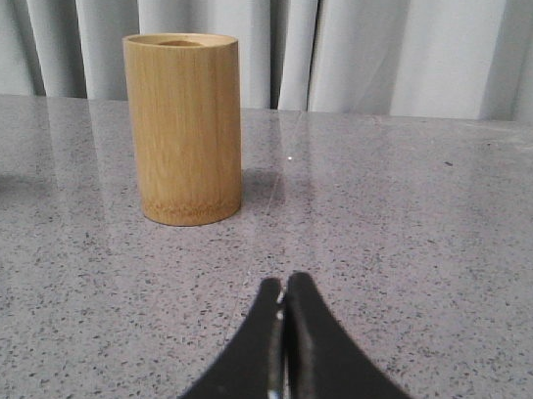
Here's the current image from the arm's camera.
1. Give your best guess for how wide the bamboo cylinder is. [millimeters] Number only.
76
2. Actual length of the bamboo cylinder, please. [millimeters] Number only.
149
